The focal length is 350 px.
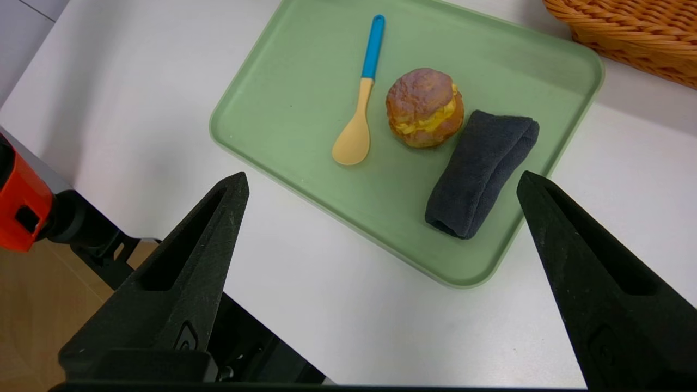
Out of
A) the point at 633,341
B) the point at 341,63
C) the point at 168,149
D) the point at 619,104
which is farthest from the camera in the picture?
the point at 168,149

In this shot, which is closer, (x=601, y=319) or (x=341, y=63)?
(x=601, y=319)

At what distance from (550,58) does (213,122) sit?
1.303 feet

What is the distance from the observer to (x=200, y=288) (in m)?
0.081

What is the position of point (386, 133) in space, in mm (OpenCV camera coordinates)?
(39, -72, 392)

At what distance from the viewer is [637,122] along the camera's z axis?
32.6 centimetres

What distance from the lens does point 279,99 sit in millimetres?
443

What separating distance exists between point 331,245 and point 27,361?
1768 millimetres

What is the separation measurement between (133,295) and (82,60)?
683 mm

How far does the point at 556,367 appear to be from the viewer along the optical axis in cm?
30.2

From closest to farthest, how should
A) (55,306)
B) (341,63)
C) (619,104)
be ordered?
(619,104) → (341,63) → (55,306)

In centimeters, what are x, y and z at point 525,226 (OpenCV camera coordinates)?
(16.5, 2.7, 33.4)

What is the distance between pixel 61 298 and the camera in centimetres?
144.1

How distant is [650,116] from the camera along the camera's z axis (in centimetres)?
32.5

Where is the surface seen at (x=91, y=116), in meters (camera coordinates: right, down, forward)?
(-0.399, -0.125, 0.538)

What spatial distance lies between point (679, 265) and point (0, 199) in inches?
27.09

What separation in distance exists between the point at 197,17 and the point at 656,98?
575 millimetres

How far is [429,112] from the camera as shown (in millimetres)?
332

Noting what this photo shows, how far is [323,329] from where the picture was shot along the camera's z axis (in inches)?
14.43

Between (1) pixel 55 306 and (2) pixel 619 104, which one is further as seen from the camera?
(1) pixel 55 306

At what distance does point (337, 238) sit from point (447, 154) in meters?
0.147

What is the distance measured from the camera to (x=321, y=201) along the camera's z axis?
0.397m

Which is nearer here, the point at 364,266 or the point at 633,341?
the point at 633,341
